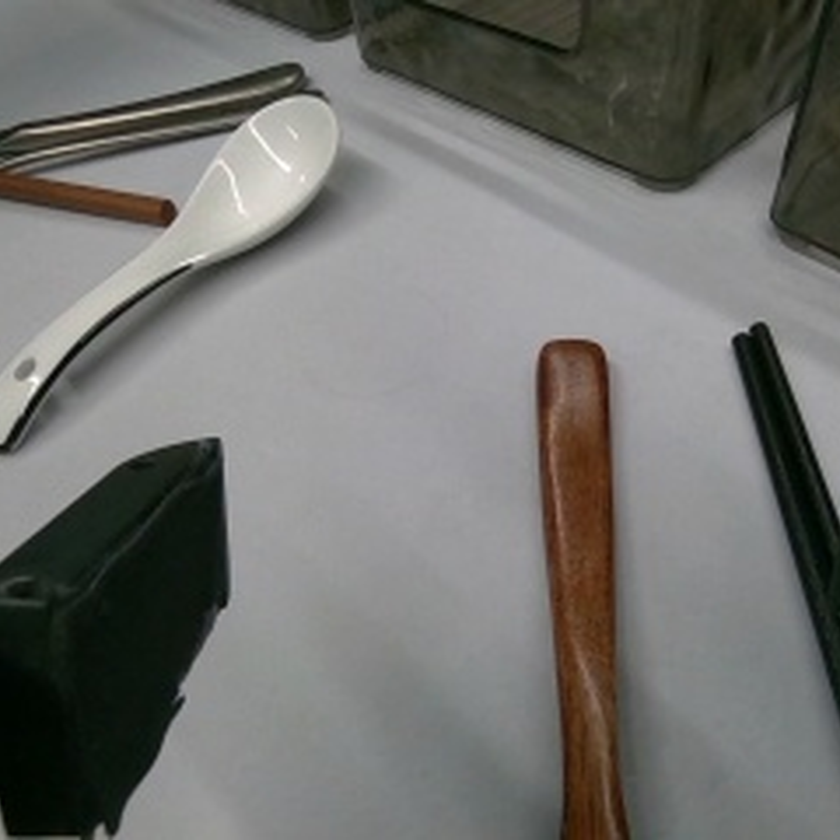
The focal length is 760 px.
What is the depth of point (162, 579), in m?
0.074
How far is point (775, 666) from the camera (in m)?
0.129
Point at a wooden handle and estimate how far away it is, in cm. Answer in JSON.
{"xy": [572, 362], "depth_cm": 17.0}
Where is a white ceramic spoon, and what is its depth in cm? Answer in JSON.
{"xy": [260, 183], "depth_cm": 22.1}
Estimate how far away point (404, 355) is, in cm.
18.7
